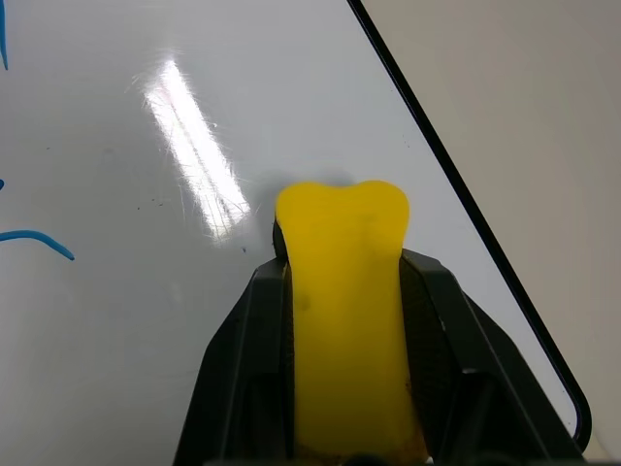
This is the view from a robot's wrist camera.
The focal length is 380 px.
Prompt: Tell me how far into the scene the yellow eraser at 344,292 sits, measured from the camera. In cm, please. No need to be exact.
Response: 9

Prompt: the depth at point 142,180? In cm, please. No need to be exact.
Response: 11

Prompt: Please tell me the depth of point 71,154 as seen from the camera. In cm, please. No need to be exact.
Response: 11

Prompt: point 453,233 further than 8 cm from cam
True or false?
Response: True

